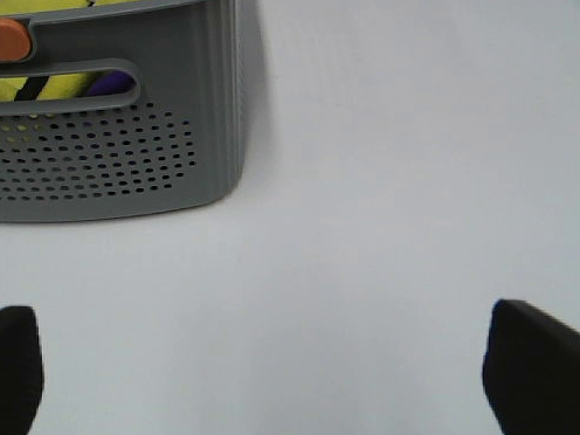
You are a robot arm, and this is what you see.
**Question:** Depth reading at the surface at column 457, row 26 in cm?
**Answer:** 57.6

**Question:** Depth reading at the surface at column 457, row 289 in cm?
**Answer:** 39.8

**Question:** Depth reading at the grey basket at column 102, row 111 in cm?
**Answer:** 33.4

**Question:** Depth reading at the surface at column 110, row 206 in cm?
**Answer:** 41.0

